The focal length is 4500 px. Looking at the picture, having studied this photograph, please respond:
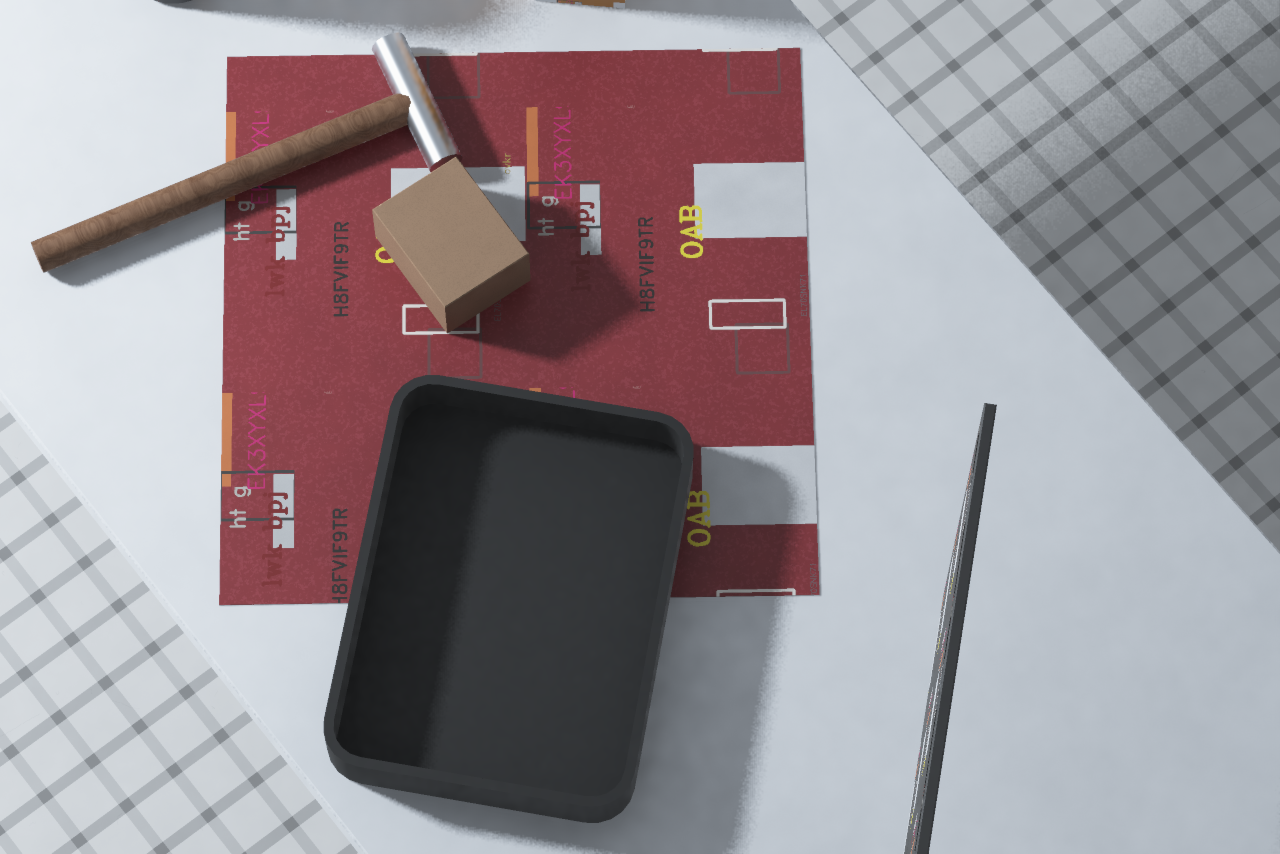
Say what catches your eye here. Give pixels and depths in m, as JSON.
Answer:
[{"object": "hammer", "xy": [272, 161], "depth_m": 3.356}]

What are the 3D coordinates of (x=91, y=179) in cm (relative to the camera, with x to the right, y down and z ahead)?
(-41.1, -18.6, 337.8)

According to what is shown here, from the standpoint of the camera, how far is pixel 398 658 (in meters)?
3.241

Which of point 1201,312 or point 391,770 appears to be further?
point 1201,312

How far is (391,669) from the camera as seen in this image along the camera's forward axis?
10.624 ft

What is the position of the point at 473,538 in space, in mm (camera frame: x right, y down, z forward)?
(-121, 81, 3274)

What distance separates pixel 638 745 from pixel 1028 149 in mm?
1086

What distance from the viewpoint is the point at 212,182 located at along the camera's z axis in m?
3.348

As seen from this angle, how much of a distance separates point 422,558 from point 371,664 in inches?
3.47

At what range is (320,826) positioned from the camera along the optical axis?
3.858 meters

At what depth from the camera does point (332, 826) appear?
3858 mm

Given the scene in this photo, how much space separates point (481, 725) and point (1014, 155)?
1.076 meters

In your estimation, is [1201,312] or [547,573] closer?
[547,573]

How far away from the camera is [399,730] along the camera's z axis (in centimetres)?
322.2

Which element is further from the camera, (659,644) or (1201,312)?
(1201,312)

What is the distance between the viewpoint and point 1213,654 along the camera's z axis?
325.0 cm

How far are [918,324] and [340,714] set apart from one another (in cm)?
52.0

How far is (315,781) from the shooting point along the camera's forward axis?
3212 mm
